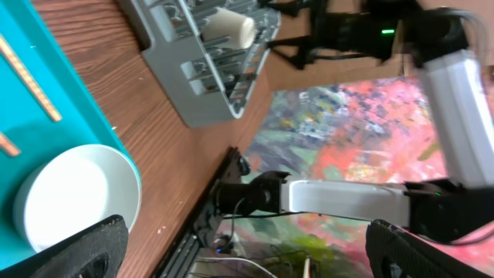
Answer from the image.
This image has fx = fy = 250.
Hit the chopstick at (36, 92) from its left side, as seen in the image: would it move toward the picture's middle? Yes
Of the left or right border of the picture, which does the chopstick at (36, 92) sit nearer to? Left
If the photo were rotated a quarter turn counterclockwise, would the teal serving tray at (43, 138) end up nearer the bottom or top? Bottom
A puck slides from the bowl at (81, 188) horizontally toward the right border of the image. Will it go over the image's central vertical line? Yes
